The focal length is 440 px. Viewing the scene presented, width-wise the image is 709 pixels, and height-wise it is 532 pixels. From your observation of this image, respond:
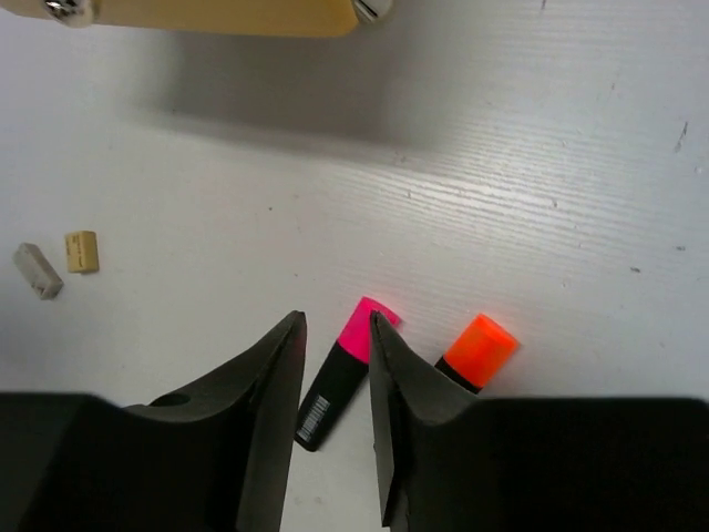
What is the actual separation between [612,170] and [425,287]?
0.116 metres

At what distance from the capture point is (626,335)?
220 mm

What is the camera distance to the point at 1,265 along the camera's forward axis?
1.339ft

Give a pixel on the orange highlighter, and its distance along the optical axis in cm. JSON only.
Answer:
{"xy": [479, 349], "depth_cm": 23.1}

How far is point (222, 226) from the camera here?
31.3 cm

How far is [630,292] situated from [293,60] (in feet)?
0.819

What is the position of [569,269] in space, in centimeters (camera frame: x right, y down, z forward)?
(11.5, -0.2, 23.0)

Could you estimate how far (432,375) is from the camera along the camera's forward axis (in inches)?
3.60

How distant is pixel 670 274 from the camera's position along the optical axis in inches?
8.41

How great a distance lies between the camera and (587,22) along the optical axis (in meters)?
0.227

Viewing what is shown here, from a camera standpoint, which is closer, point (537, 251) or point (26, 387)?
point (537, 251)

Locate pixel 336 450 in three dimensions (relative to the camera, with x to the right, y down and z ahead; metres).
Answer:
(-0.012, 0.115, 0.279)

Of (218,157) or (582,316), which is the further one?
(218,157)

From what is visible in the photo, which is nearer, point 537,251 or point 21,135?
point 537,251

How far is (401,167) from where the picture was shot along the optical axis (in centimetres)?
26.4

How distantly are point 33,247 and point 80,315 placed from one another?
0.081 metres

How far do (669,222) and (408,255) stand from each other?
13.5 centimetres

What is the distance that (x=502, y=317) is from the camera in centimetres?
24.3

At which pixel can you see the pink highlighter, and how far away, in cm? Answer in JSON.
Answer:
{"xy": [341, 371], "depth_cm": 26.2}
